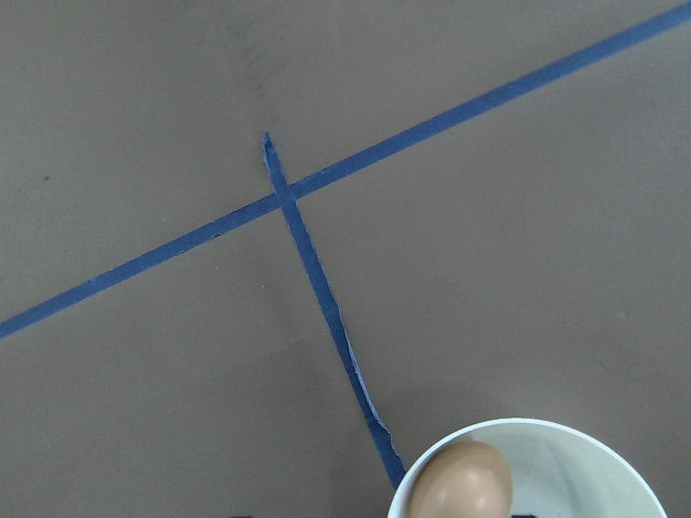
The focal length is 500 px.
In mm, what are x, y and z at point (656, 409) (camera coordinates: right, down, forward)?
(158, 75, 254)

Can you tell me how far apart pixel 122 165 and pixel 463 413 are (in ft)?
0.843

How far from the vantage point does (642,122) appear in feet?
0.883

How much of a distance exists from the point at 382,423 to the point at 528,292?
10.7 cm

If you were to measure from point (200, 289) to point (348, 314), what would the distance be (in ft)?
0.302

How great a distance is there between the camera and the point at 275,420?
11.33 inches

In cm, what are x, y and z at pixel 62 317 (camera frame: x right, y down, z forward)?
(-18.1, 3.6, 31.9)

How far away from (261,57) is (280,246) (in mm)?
120

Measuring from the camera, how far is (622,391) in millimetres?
258

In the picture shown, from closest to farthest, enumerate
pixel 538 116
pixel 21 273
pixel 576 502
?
pixel 576 502
pixel 538 116
pixel 21 273

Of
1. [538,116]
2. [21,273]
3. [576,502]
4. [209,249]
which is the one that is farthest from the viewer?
[21,273]

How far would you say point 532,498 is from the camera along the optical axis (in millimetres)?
257

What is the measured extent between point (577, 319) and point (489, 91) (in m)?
0.136

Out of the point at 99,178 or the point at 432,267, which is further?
the point at 99,178

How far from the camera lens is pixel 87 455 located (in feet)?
1.007

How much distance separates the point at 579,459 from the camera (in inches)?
9.81

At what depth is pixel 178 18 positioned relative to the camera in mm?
326

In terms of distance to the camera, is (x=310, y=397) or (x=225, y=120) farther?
(x=225, y=120)

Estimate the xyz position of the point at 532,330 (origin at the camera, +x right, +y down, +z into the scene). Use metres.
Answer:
(0.100, 0.037, 0.269)

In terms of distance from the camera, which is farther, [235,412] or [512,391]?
[235,412]

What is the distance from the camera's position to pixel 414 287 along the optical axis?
28.2 cm

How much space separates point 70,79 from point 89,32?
34 millimetres

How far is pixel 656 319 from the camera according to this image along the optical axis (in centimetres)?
25.9
